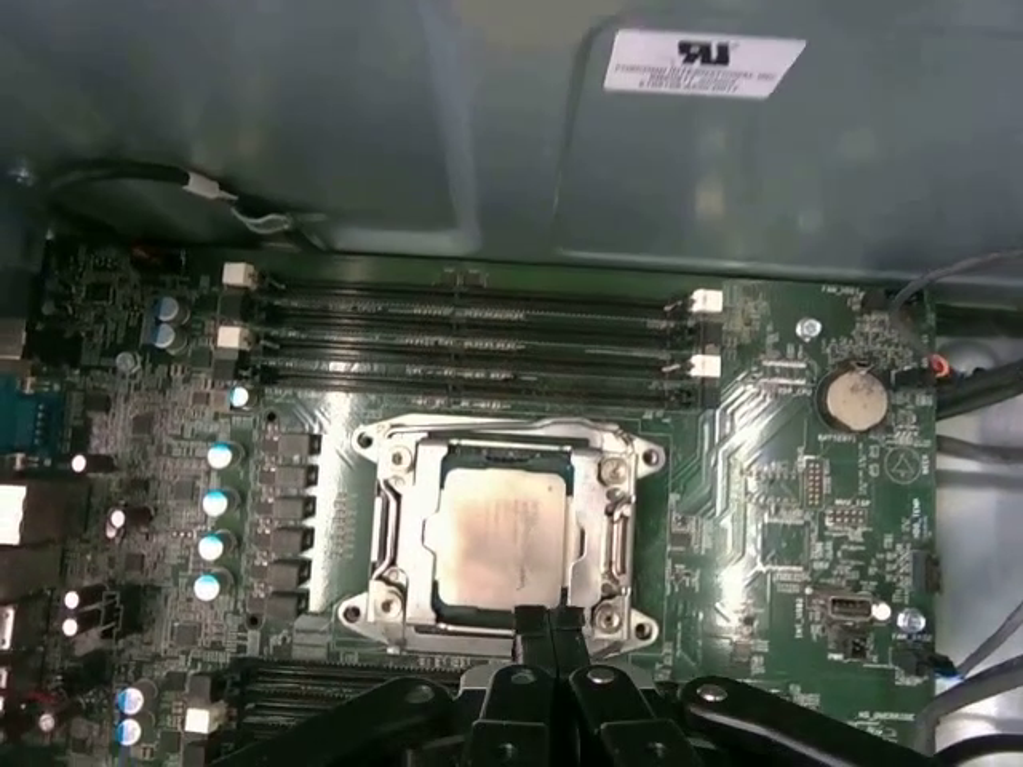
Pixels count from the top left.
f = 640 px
Input: How much distance separates the camera from the cpu cover? Answer in cm.
Output: 20.1 centimetres
Input: Can you estimate how far the cpu cover seen at (405,526) is from the green motherboard seen at (782,480)? Answer in cm.
Output: 12.4 centimetres
Input: For a two-finger grasp, how wide is the round coin battery? Answer in cm.
Output: 2.3 centimetres
